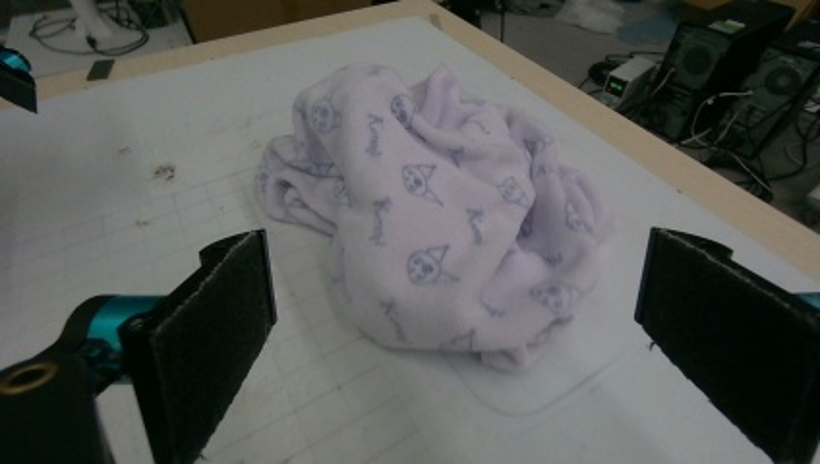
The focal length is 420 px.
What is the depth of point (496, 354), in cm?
21.8
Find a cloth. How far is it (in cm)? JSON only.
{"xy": [416, 169], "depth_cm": 23.6}
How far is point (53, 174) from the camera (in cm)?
32.6
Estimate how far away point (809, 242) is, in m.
0.304
